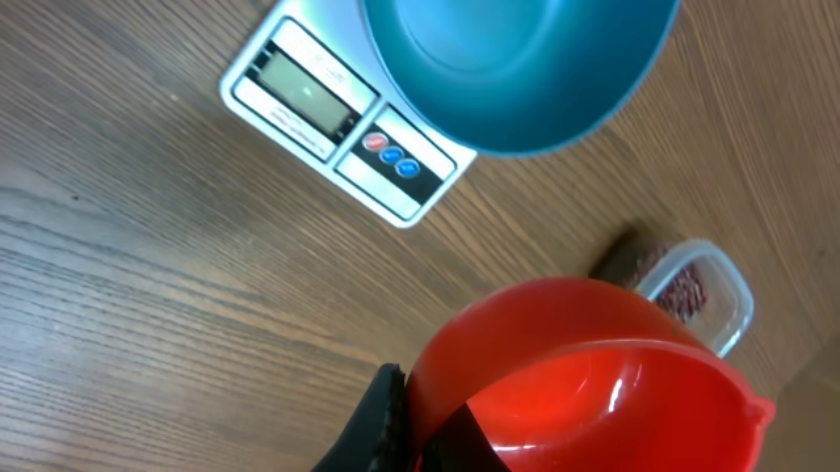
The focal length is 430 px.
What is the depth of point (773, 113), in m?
0.430
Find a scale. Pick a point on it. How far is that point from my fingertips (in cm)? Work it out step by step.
Where the fingertips would meet: pixel (417, 387), depth ≈ 9.5 cm
Scale: pixel (307, 85), depth ≈ 24.6 cm
Ahead = object depth - fingertip depth = 24.6 - 9.5 = 15.1 cm
Right of the fingertips ≈ -6.5 cm
Down from the fingertips ≈ -12.1 cm
Total distance = √(ahead² + right² + down²) = √(15.1² + (-6.5)² + (-12.1)²) = 20.4 cm
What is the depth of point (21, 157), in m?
0.226
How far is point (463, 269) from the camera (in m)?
0.361
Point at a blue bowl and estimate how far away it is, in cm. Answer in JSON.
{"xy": [515, 71], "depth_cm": 26.9}
